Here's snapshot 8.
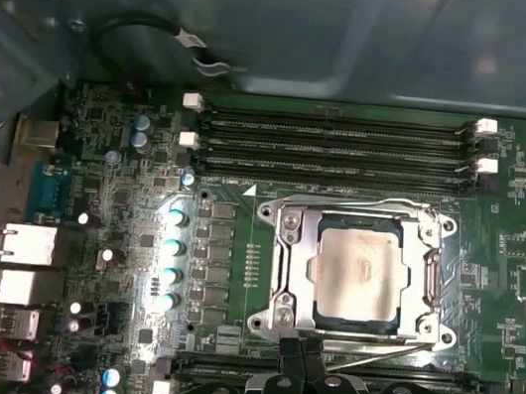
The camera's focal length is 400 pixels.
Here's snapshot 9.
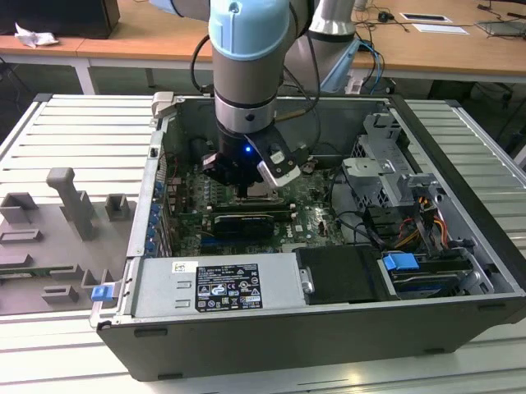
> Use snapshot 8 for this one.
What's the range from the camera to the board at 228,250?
about 19 cm
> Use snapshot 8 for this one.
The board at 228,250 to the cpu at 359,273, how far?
about 6 cm
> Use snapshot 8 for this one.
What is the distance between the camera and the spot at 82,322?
about 18 cm
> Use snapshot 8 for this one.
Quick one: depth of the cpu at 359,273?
about 19 cm
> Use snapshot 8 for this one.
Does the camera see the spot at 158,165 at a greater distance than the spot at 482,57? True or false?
true
